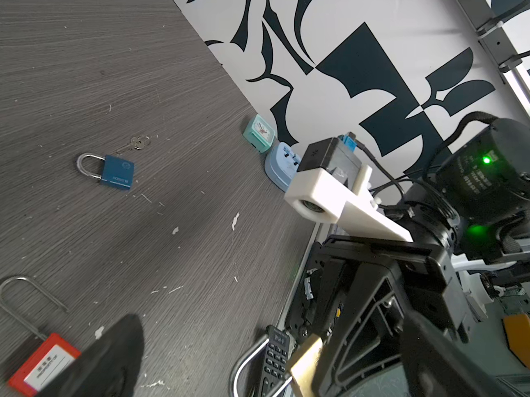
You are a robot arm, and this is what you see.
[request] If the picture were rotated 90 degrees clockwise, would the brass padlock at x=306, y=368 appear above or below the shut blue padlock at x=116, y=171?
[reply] below
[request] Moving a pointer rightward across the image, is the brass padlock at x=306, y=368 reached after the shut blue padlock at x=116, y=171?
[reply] yes
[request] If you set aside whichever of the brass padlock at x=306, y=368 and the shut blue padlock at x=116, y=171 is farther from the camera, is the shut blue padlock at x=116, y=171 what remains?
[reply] no
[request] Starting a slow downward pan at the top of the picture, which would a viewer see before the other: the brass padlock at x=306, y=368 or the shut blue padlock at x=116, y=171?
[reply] the shut blue padlock
